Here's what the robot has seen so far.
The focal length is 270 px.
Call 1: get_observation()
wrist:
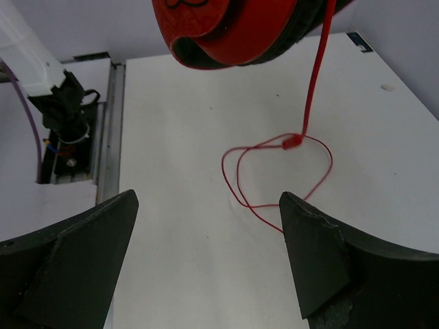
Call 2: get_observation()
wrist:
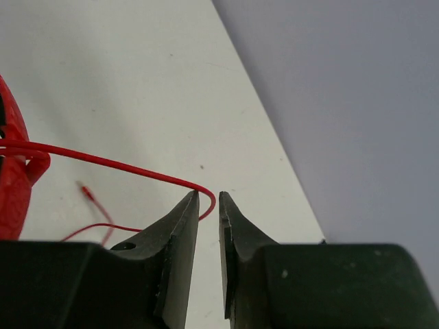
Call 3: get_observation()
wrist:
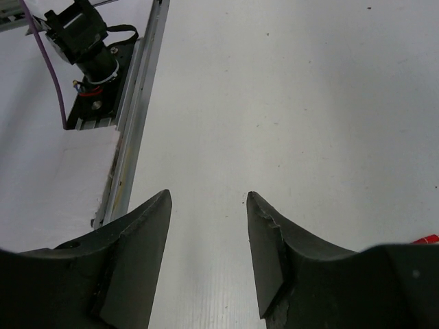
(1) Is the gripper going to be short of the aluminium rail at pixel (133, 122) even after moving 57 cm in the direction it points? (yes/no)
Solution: no
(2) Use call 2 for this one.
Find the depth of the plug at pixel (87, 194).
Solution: I'd say 34.3 cm.
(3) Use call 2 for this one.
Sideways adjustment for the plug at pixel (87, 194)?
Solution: 16.4 cm left to line up with the plug at pixel (87, 194).
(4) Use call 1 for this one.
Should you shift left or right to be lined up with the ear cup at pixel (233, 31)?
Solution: Right, judging by the image.
